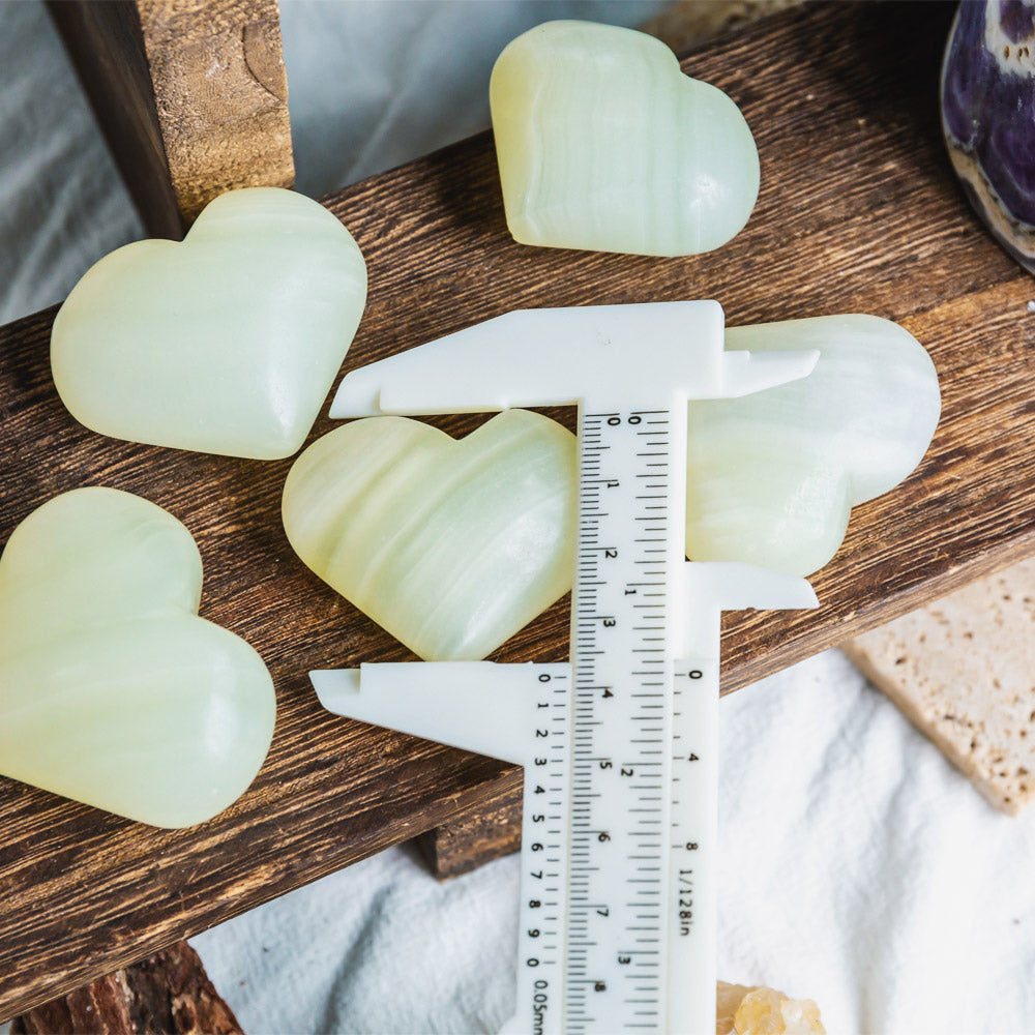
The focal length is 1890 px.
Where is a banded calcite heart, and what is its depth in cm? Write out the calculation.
Location: (215, 330)
Edge pixels: (63, 398), (361, 259)
Apparent span = √((361 - 63)² + (398 - 259)²) = 329 px
True span ≈ 4.9 cm
Depth = focal length × true span / apparent span = 1890 × 4.9 / 329 = 28.1 cm
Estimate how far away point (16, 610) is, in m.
0.269
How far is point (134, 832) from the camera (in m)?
0.276
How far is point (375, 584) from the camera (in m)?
0.277
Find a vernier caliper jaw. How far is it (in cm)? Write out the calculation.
Location: (566, 363)
Edge pixels: (343, 380), (815, 351)
Apparent span = √((815 - 343)² + (380 - 351)²) = 473 px
True span ≈ 6.9 cm
Depth = focal length × true span / apparent span = 1890 × 6.9 / 473 = 27.6 cm
